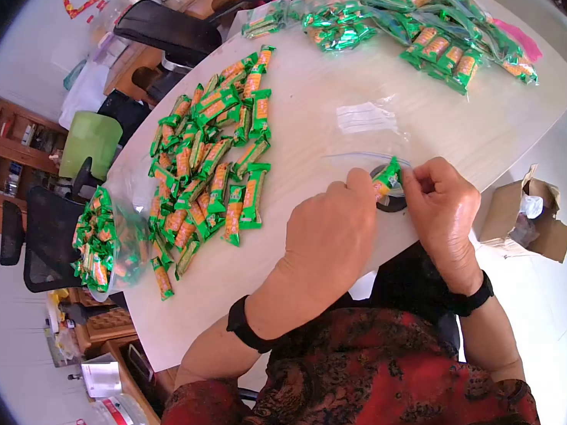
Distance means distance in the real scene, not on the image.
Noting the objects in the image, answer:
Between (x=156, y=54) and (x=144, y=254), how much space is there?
2.889ft

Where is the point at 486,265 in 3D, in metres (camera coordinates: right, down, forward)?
(0.821, 0.213, 0.674)

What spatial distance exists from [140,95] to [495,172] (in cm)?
143.0

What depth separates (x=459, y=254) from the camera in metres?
0.192

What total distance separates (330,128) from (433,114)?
0.147m

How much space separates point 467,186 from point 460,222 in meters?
0.036

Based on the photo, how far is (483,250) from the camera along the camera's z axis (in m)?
0.686

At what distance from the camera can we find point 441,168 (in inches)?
7.28

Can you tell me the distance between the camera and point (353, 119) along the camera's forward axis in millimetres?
264

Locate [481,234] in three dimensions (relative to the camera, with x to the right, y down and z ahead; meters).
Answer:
(0.799, 0.085, 0.702)

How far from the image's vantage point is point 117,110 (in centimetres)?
122.6

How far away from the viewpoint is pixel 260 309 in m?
0.193

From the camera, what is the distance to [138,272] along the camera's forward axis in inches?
15.59

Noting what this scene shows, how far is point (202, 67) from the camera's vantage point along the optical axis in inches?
18.82

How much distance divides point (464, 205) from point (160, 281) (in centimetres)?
45.9

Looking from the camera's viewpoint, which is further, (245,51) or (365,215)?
(245,51)

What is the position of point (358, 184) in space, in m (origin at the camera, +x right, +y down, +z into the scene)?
(0.063, -0.025, 0.192)

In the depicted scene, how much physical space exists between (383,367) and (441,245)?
0.151 m

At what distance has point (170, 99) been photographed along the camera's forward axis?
0.499 meters
